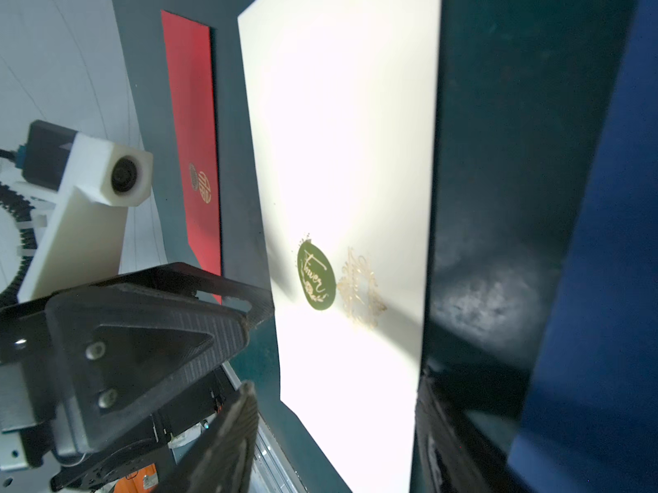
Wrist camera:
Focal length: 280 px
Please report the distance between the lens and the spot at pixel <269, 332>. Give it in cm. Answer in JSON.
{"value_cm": 19.6}
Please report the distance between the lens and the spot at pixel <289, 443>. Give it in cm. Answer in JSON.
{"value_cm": 21.1}
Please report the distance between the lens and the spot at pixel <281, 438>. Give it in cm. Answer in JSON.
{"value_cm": 22.5}
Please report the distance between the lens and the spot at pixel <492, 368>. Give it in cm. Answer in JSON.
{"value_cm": 7.4}
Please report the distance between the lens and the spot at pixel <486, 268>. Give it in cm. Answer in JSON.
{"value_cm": 7.0}
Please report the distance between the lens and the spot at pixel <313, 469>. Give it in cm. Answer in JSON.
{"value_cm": 18.7}
